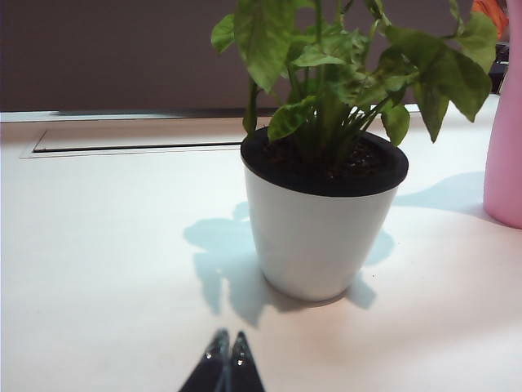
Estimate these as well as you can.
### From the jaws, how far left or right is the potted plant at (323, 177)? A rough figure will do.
5 centimetres right

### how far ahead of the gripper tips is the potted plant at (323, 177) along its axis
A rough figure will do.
17 centimetres

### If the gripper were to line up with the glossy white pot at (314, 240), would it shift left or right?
right

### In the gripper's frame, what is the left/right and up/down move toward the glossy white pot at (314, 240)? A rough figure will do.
4 centimetres right; 8 centimetres down

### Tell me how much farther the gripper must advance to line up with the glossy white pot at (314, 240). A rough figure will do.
16 centimetres

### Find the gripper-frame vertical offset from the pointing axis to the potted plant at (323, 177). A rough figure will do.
4 centimetres down

